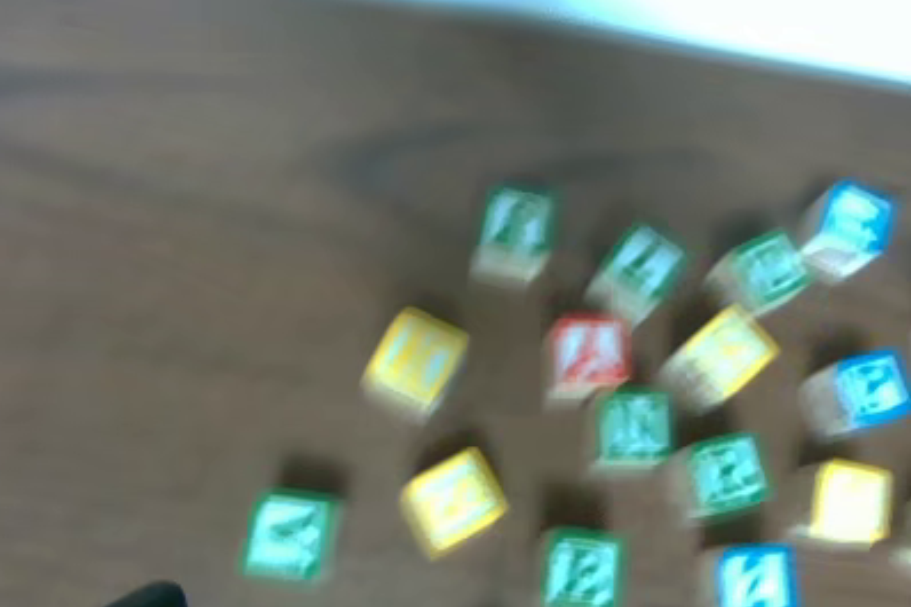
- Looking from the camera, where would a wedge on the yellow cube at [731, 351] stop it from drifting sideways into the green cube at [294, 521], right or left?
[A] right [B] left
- [B] left
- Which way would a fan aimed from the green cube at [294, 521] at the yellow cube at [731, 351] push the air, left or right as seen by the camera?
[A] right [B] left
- [A] right
